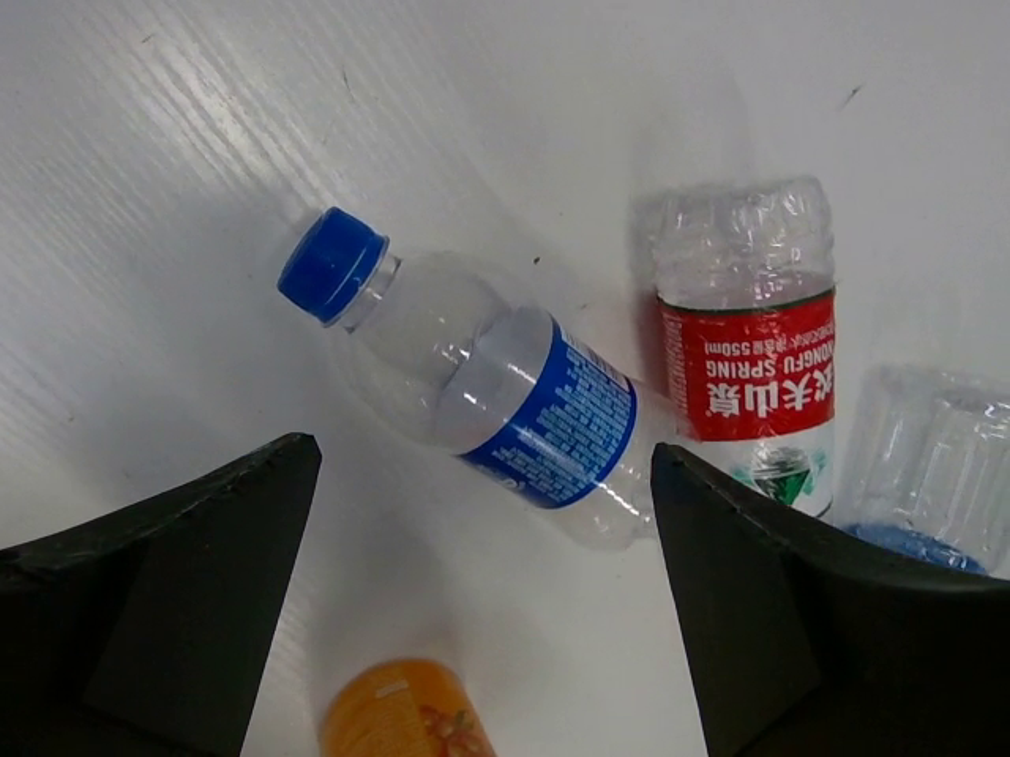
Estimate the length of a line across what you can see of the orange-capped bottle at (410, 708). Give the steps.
Physical span ≈ 5.7 cm
Endpoints: (329, 708), (472, 708)
Span in the image = 472 − 329 = 143 px
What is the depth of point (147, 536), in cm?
8.4
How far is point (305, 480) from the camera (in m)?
0.145
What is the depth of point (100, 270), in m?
0.182
